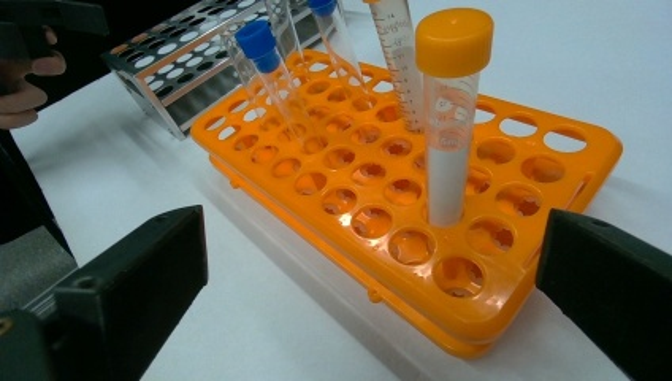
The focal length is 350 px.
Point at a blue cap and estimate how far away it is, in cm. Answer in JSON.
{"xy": [255, 38], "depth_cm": 15.1}
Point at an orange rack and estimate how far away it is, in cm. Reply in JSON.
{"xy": [450, 273], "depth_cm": 14.1}
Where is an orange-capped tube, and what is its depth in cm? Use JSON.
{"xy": [454, 32], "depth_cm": 9.2}
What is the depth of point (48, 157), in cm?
38.5
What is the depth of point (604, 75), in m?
0.256
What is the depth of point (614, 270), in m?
0.069
